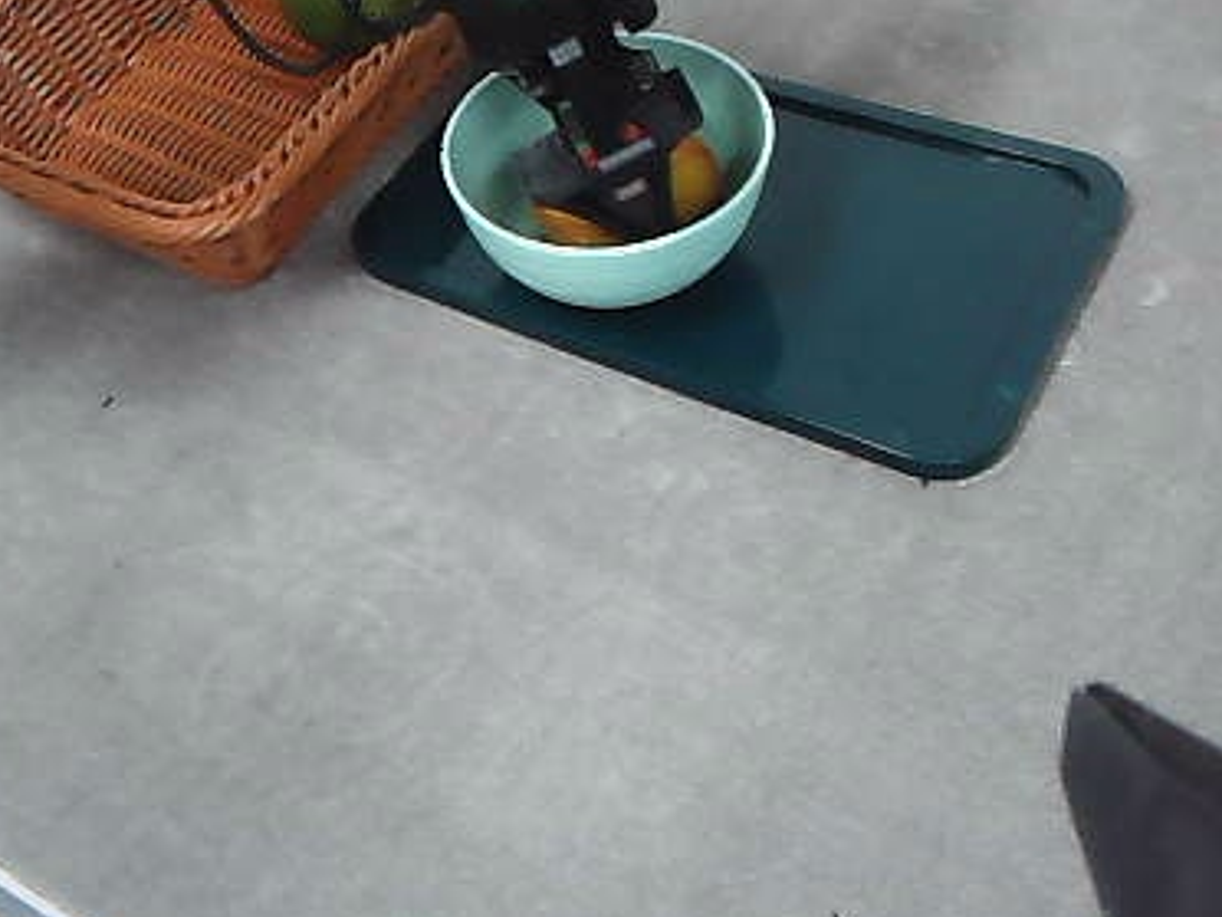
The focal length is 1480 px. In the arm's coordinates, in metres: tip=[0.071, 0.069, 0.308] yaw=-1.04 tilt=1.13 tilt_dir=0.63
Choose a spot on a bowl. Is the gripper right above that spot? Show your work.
Bowl: pixel (632, 274)
Going straight down, the gripper lands: below the picture
Offset right in the picture: about -0.007 m
Offset up in the picture: about 0.315 m
Picture right, in the arm's axes = (cos(yaw), sin(yaw)) = (cos(-1.04), sin(-1.04)) = (0.506, -0.862)
Picture up, in the arm's axes = (-sin(yaw), cos(yaw)) = (0.862, 0.506)
Move = offset right * picture right + offset up * picture up = -0.007 * (0.506, -0.862) + 0.315 * (0.862, 0.506) = (0.268, 0.165) m
Goal = tip + move = (0.071, 0.069) + (0.268, 0.165) = (0.339, 0.234) m
Distance to move = sqrt(0.268^2 + 0.165^2) = 0.315 m
Lined up (within 0.02 m)? 0.315 >= 0.02, so no
